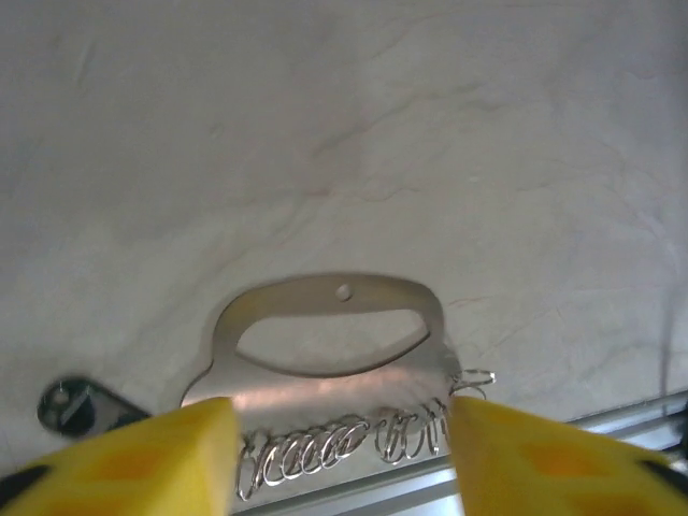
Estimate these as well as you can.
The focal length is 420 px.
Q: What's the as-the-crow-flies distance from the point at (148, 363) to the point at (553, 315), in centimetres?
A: 23.7 centimetres
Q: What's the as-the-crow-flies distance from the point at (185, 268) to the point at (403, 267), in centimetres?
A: 10.6 centimetres
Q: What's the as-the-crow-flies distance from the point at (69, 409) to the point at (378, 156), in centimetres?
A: 16.9 centimetres
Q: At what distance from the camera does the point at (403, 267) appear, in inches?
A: 8.6 inches
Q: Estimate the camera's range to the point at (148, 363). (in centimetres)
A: 17.3 centimetres
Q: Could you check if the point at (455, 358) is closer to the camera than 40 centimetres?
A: yes
